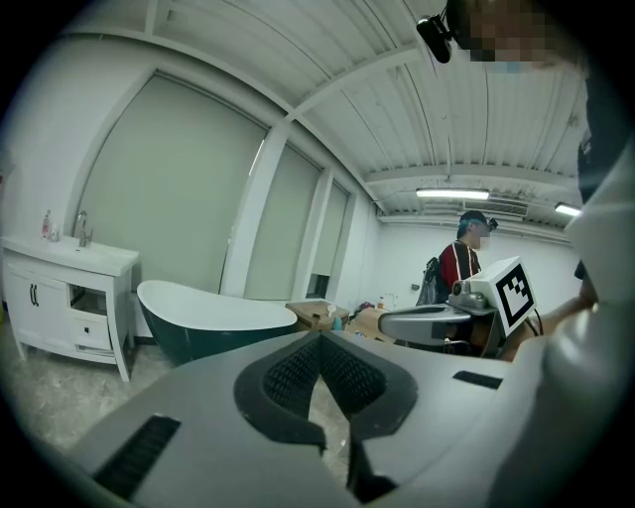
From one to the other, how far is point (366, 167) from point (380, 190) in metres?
0.746

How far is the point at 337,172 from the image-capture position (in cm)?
224.8

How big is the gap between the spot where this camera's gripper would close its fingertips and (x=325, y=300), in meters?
2.755

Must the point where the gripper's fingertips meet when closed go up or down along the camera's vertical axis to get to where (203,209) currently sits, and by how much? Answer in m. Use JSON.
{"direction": "up", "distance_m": 0.493}

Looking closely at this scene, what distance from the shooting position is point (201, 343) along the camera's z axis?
615 millimetres

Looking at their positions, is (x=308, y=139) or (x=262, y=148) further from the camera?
(x=308, y=139)

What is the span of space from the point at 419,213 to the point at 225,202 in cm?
359.5

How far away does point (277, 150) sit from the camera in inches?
59.06

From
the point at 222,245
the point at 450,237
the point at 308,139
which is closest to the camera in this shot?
the point at 222,245

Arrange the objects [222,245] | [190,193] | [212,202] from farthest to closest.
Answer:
1. [222,245]
2. [212,202]
3. [190,193]

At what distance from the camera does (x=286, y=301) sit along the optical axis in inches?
80.86

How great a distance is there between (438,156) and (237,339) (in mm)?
3049

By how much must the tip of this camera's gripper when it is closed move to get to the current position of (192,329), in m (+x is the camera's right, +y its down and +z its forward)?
(-0.633, 0.319, 0.467)

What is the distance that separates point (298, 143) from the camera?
174.6 centimetres

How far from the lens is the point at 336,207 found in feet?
8.699

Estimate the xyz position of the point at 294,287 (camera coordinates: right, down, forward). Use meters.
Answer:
(-0.337, 0.452, 2.109)

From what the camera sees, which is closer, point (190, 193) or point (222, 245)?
point (190, 193)

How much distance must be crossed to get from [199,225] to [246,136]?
44.04 inches

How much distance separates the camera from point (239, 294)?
1.436m

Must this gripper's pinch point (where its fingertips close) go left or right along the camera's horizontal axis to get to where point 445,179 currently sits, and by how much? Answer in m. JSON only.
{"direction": "right", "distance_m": 1.862}

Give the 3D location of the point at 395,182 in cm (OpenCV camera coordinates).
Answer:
(130.6, -124.4, 220.8)

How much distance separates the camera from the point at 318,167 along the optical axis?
2.176 meters

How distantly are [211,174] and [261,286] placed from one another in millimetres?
1360

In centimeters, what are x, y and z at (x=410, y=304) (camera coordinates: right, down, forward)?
(211.2, 110.5, 302.1)

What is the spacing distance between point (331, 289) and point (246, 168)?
7.564 feet

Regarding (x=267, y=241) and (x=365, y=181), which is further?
(x=365, y=181)

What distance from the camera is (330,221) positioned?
258.4 cm
